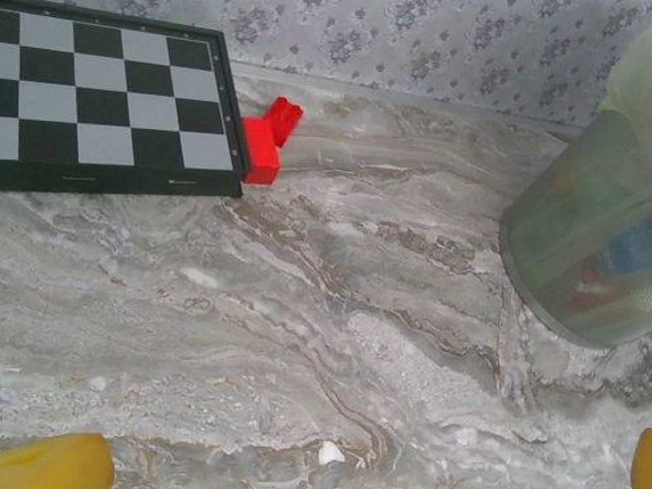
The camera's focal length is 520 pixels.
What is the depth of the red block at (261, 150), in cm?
52.0
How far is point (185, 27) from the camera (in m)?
0.518
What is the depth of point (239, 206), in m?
0.490
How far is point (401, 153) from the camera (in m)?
0.624
